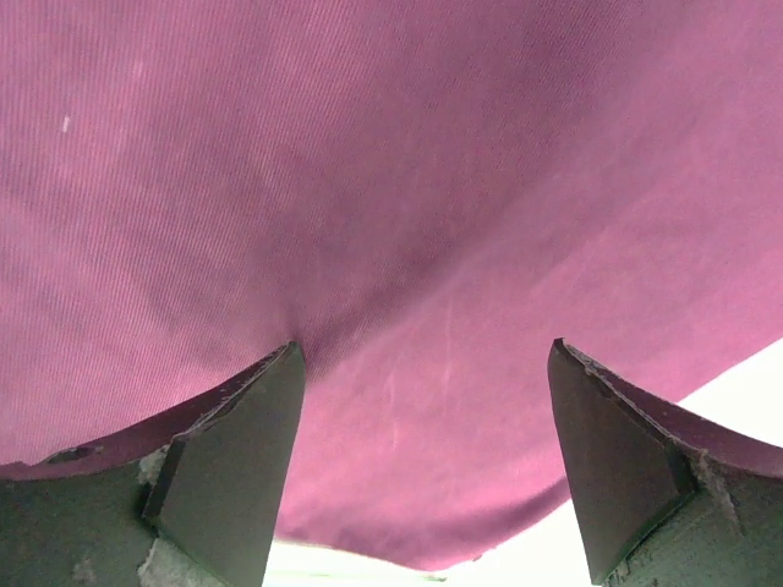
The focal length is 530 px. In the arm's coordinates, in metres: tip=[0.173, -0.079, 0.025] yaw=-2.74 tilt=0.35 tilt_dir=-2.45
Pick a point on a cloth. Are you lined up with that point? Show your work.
Cloth: pixel (420, 186)
Going straight down, the gripper lands at: (406, 312)
Error right in the picture ≈ 0.005 m
Error up in the picture ≈ 0.045 m
Picture right, in the arm's axes = (cos(yaw), sin(yaw)) = (cos(-2.74), sin(-2.74)) = (-0.920, -0.391)
Picture up, in the arm's axes = (-sin(yaw), cos(yaw)) = (0.391, -0.920)
Move = error right × picture right + error up × picture up = 0.005 × (-0.920, -0.391) + 0.045 × (0.391, -0.920) = (0.013, -0.043) m
Goal = tip + move = (0.173, -0.079) + (0.013, -0.043) = (0.186, -0.122) m
Length of the move = √(0.013² + (-0.043)²) = 0.045 m
Lined up (within 0.02 m)? 0.045 ≥ 0.02, so no
